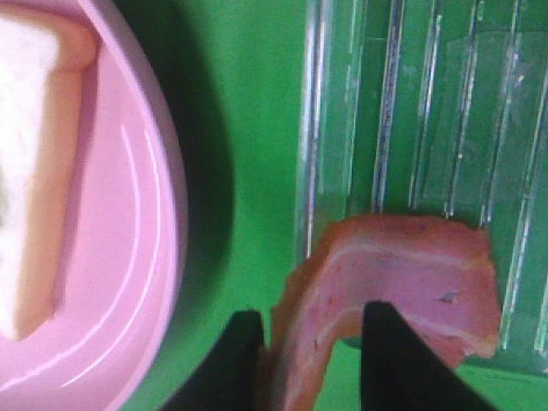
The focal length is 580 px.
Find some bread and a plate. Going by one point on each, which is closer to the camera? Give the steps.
Bread: at (16, 62), depth ≈ 16.5 cm
Plate: at (12, 402), depth ≈ 22.1 cm
Depths: 16.5 < 22.1
Closer to the camera: bread
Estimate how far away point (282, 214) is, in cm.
19.2
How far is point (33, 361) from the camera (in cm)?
22.2
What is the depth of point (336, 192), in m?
0.185
